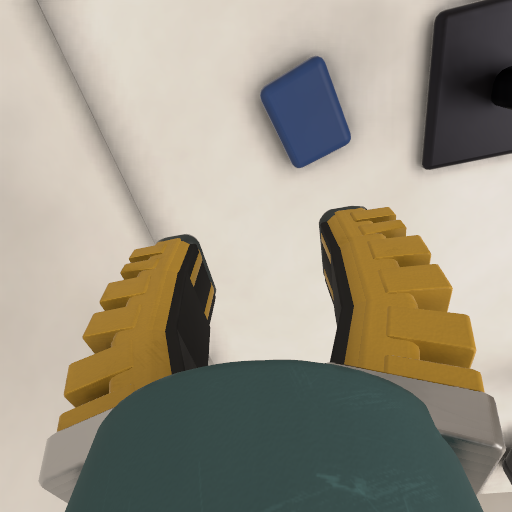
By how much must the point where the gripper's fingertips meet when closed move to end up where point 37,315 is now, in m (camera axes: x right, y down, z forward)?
(-0.141, 0.032, 0.077)

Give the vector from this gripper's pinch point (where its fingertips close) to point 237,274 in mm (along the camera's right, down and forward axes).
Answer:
(-27, 18, 283)

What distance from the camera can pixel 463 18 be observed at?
238 mm

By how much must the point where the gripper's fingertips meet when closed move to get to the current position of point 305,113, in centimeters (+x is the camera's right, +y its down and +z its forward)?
(4.0, -13.0, 15.2)

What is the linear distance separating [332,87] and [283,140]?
0.058 metres

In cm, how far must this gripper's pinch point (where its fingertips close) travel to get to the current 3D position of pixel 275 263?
27.4

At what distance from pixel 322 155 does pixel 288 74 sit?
0.075 meters

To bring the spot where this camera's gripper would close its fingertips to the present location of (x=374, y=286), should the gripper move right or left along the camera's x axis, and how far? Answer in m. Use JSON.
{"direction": "right", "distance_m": 0.026}

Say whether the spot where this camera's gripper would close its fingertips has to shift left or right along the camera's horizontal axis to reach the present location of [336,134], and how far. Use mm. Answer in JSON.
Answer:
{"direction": "right", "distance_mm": 70}

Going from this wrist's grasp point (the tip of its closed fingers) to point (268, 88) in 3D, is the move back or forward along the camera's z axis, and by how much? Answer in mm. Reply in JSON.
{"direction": "forward", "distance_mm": 143}

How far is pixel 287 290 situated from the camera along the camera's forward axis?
1.367 ft

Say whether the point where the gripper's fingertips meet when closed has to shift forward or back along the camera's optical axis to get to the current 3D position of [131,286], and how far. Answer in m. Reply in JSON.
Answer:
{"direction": "back", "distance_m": 0.022}

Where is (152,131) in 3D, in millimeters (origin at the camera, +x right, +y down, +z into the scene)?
(-100, -121, 300)

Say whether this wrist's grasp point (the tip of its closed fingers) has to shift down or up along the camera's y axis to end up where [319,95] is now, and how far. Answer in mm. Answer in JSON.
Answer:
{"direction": "up", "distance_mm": 141}

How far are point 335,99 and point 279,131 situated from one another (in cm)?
5.4

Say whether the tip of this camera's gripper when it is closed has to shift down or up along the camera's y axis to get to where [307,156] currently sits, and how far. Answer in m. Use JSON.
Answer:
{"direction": "up", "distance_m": 0.099}

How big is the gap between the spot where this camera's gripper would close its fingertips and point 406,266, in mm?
51

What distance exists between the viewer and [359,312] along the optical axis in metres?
0.073

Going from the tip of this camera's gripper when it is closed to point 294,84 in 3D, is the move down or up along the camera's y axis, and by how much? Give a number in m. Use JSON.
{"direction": "up", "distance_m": 0.148}

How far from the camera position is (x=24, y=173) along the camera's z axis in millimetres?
204
